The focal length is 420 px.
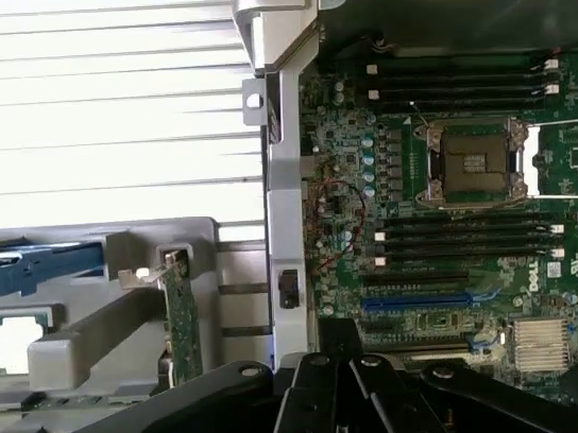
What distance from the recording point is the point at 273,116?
22.1 cm

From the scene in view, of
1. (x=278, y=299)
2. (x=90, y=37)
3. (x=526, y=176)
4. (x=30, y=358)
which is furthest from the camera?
(x=90, y=37)

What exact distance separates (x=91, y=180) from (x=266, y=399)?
0.338m

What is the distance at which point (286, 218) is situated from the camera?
0.207 metres

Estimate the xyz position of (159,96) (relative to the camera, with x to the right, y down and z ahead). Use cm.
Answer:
(-11.5, -10.8, 37.4)

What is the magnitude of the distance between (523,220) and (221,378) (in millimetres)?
337

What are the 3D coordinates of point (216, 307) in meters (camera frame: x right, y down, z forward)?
(-0.066, 0.082, 0.382)

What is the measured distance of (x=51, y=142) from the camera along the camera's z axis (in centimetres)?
37.9

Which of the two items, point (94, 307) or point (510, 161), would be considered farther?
point (94, 307)

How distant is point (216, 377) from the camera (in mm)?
101

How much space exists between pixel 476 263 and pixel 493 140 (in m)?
0.107

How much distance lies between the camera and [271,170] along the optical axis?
0.216m

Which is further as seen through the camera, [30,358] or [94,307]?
[94,307]

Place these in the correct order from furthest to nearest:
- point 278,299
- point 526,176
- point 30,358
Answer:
point 526,176, point 30,358, point 278,299

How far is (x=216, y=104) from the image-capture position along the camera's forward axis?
373mm

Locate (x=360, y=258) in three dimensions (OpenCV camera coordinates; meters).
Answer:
(0.062, 0.036, 0.361)

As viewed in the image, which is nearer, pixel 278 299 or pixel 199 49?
pixel 278 299

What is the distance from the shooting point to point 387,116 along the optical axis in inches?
13.98

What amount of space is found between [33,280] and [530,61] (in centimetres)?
41.0

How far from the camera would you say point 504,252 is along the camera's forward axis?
1.167 feet

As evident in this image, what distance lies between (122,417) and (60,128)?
1.183ft

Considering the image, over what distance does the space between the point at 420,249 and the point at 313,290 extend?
0.098 m

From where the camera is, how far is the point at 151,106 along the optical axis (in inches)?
14.76
